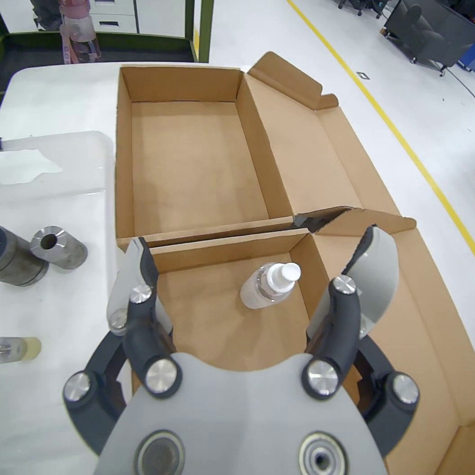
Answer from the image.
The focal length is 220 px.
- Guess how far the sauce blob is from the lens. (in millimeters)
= Not in this picture.
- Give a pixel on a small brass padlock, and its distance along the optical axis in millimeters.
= Small brass padlock not found.
